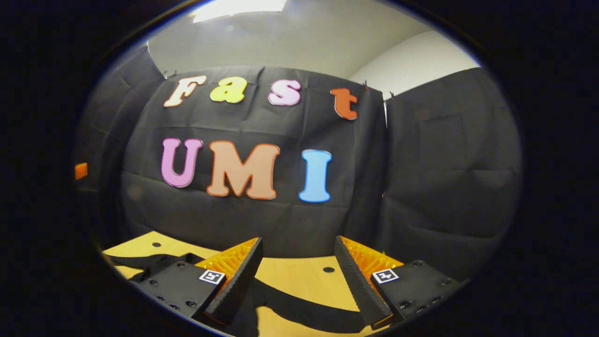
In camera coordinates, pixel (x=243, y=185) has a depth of 72 centimetres.
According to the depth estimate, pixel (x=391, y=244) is 81 centimetres from the camera.
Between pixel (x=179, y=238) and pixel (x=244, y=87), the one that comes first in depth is pixel (x=179, y=238).
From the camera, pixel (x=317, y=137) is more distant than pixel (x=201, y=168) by 14 centimetres.
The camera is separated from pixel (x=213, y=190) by 69 centimetres.
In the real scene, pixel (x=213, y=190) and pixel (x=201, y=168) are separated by 14 centimetres, point to point.
